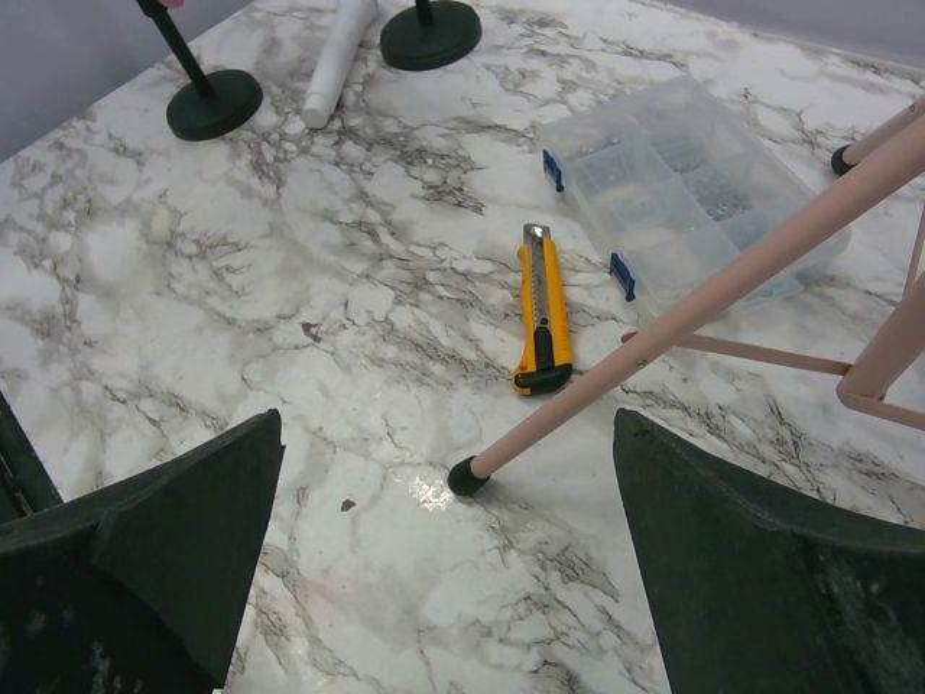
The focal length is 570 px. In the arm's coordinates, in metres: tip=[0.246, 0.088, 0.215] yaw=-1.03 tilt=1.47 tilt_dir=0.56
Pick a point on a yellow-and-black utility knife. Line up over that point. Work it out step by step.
Yellow-and-black utility knife: at (544, 369)
Going straight down, the gripper lands at: (517, 587)
Error right in the image ≈ 0.027 m
Error up in the image ≈ 0.127 m
Image right, in the arm's axes = (cos(yaw), sin(yaw)) = (cos(-1.03), sin(-1.03)) = (0.515, -0.857)
Image up, in the arm's axes = (-sin(yaw), cos(yaw)) = (0.857, 0.515)
Move = error right * image right + error up * image up = 0.027 * (0.515, -0.857) + 0.127 * (0.857, 0.515) = (0.123, 0.042) m
Target = tip + move = (0.246, 0.088) + (0.123, 0.042) = (0.369, 0.130) m
Distance to move = sqrt(0.123^2 + 0.042^2) = 0.130 m
Already lined up (within 0.02 m)? 0.130 >= 0.02, so no
